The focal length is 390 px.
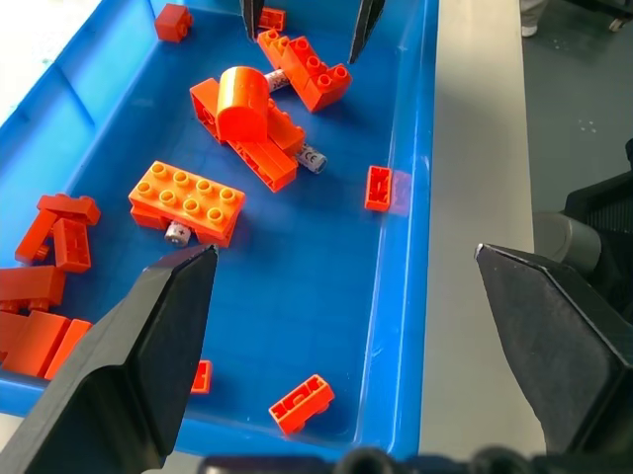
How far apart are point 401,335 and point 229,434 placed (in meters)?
0.075

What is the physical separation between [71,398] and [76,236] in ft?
0.607

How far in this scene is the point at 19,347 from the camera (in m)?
0.178

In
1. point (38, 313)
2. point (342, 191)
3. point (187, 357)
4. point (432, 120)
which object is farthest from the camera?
point (342, 191)

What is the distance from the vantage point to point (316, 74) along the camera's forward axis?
0.263m

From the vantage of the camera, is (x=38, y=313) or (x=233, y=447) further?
(x=38, y=313)

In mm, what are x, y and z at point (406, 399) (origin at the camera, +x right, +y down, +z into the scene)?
(33, 61, 147)

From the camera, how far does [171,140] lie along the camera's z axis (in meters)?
0.260

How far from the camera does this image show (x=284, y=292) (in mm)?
220

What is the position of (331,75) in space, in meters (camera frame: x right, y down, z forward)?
(0.010, -0.111, 0.266)

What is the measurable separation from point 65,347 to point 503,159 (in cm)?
29.5

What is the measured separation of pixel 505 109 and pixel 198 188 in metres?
0.249

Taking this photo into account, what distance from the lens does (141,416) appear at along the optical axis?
64mm

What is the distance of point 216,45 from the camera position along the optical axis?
304 millimetres

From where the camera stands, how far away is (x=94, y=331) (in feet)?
0.211

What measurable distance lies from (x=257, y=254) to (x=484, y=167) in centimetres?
17.3

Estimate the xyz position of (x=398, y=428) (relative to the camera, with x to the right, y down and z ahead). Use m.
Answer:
(0.030, 0.069, 0.142)

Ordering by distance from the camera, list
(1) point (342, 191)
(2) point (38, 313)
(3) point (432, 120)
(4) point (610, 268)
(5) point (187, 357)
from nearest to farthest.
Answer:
1. (5) point (187, 357)
2. (2) point (38, 313)
3. (3) point (432, 120)
4. (1) point (342, 191)
5. (4) point (610, 268)

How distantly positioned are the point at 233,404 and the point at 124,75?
0.752ft

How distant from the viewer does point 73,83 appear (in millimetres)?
226

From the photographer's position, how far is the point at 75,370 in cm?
5.8

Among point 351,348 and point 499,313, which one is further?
point 351,348

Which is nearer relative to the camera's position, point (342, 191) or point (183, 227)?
point (183, 227)
